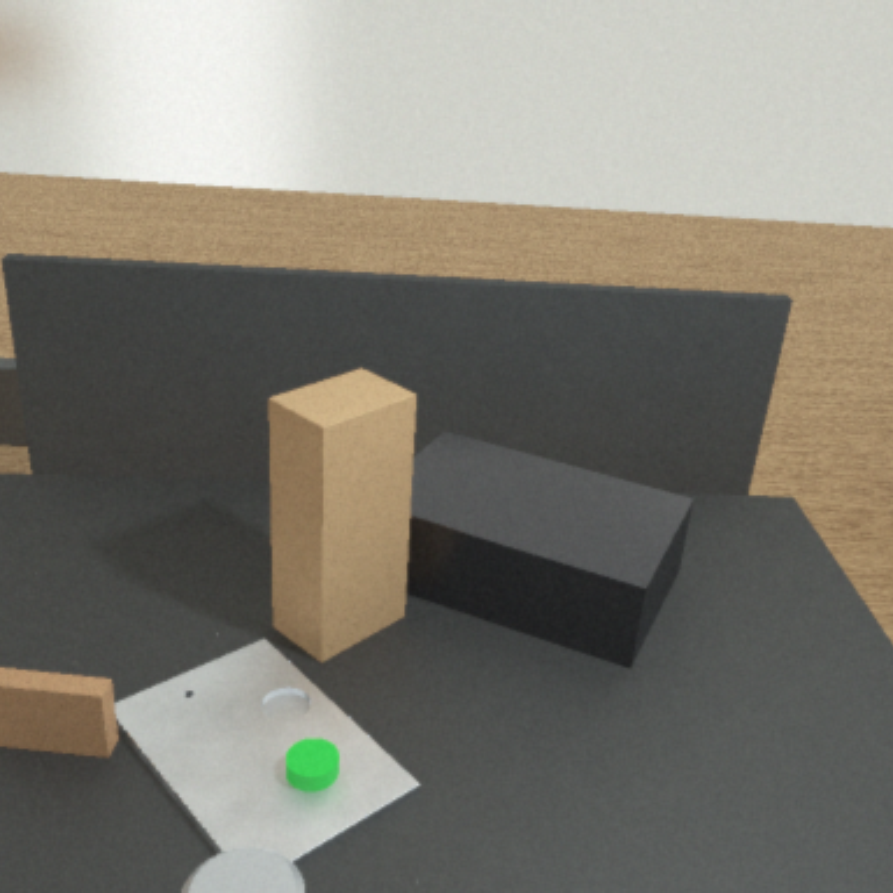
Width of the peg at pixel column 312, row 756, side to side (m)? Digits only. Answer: 0.03
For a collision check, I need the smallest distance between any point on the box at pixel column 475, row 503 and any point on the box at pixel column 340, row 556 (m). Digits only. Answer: 0.01
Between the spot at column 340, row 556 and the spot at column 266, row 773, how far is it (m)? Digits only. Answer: 0.16
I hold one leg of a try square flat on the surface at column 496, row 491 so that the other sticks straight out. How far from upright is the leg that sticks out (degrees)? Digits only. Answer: 0
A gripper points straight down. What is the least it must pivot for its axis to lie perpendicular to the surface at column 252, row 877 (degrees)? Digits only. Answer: 0
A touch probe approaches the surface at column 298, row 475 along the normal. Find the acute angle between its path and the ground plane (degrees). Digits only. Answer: 0
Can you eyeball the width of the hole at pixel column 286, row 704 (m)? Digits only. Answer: 0.03
